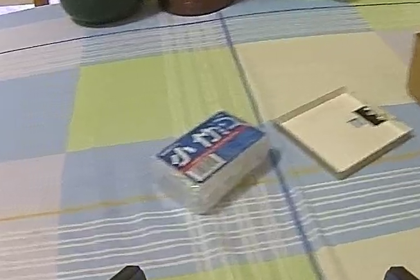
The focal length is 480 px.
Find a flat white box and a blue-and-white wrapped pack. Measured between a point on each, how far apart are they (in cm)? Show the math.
Flat white box: pixel (344, 131), depth ≈ 40.6 cm
Blue-and-white wrapped pack: pixel (214, 161), depth ≈ 34.5 cm
Difference in the image plane ≈ 10.7 cm
Depth difference = 40.6 - 34.5 = 6.1 cm
Total distance = sqrt(difference in the image plane^2 + depth difference^2) = sqrt(10.7^2 + 6.1^2) = 12.3 cm
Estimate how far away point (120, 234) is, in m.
0.328
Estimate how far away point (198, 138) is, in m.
0.363
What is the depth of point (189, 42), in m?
0.531
